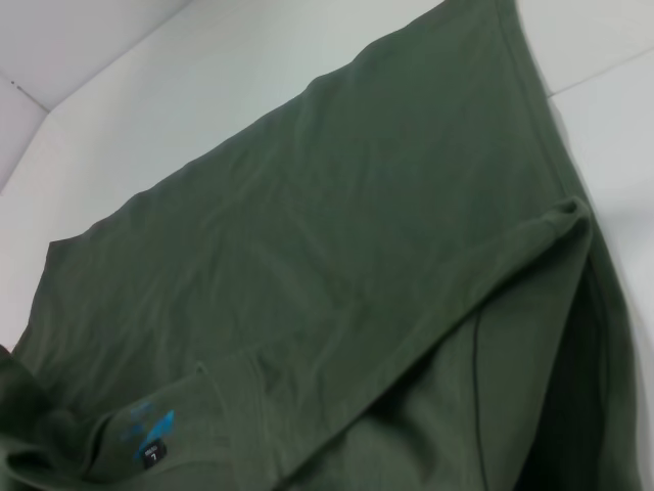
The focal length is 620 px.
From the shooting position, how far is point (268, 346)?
0.37 metres

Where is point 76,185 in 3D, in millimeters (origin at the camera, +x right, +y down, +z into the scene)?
(-333, -82, 811)

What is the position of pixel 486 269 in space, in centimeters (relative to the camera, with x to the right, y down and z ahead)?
(7.4, 1.0, 29.7)

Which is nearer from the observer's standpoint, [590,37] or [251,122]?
[590,37]

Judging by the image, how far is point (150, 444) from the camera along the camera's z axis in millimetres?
382

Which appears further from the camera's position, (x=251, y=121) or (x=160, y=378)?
(x=251, y=121)

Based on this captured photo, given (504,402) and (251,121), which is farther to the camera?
(251,121)

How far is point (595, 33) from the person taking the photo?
14.16 inches

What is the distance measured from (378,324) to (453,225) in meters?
0.07

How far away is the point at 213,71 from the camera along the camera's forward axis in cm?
74.4

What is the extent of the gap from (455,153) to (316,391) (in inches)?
6.38

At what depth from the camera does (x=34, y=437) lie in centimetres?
42.2

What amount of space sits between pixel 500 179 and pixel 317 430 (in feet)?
0.53

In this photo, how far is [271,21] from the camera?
0.72 meters

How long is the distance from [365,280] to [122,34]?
858 mm

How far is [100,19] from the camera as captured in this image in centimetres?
101.0

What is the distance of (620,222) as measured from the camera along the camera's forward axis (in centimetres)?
27.3

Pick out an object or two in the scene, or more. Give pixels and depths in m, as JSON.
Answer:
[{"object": "neck label", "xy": [149, 439], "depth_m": 0.386}]
